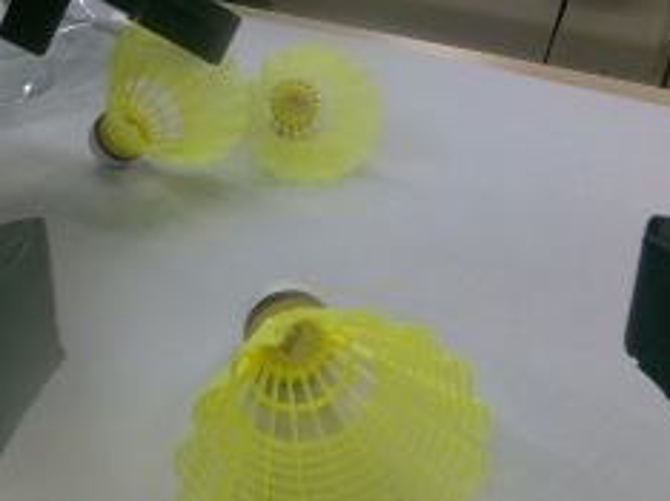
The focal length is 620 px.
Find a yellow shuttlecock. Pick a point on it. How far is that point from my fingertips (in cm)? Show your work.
Where the fingertips would meet: pixel (334, 235), depth ≈ 11.2 cm
Yellow shuttlecock: pixel (330, 456), depth ≈ 15.8 cm
Forward = object depth − fingertip depth = 15.8 − 11.2 = 4.6 cm
Right of the fingertips ≈ 0.3 cm
Down from the fingertips ≈ 5.9 cm
Distance = √(forward² + right² + down²) = √(4.6² + 0.3² + 5.9²) = 7.5 cm
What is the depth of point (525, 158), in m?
0.31
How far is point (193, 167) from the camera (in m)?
0.30
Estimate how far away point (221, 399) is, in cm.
12.5
